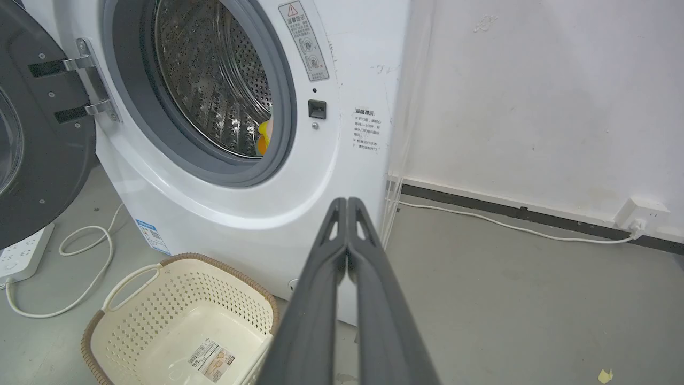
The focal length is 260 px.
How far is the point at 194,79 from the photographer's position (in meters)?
0.525

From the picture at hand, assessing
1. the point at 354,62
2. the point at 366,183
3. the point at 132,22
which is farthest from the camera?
the point at 132,22

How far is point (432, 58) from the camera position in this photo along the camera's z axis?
2.252 ft

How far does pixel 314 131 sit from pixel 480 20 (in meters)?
0.561

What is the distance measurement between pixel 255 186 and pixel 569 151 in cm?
81.4

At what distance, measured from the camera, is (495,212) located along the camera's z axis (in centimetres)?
85.7

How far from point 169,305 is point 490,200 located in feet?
3.044

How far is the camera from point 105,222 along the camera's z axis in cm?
83.9

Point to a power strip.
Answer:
(21, 255)

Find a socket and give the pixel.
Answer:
(640, 212)

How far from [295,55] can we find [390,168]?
17.2 centimetres

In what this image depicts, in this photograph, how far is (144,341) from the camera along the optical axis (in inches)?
20.43

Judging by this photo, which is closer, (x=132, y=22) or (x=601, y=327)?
(x=132, y=22)

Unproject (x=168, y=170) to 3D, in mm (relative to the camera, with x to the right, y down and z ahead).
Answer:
(-335, -40, 509)

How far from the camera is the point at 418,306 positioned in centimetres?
62.4

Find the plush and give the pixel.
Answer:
[264,139]

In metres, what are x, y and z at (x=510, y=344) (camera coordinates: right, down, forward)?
(0.371, 0.333, 0.552)

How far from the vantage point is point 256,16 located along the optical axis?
0.926 ft

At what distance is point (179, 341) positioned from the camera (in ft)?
1.785

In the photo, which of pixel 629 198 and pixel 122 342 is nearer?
pixel 122 342
